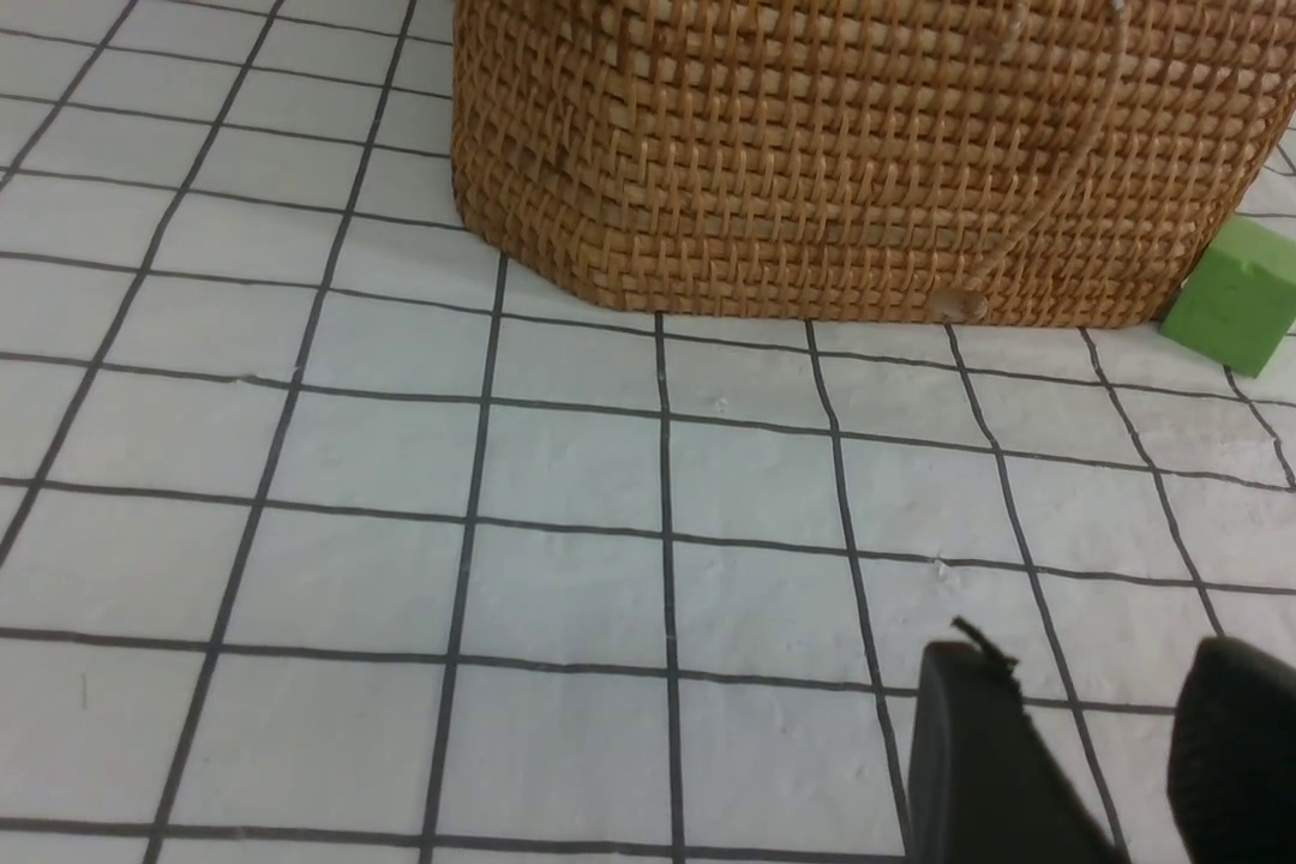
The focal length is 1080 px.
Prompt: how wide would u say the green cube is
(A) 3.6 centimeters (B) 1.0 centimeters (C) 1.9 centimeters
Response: (A) 3.6 centimeters

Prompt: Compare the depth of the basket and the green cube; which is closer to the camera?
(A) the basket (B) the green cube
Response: (A) the basket

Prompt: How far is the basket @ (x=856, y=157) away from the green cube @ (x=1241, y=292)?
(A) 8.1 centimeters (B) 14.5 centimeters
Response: (B) 14.5 centimeters

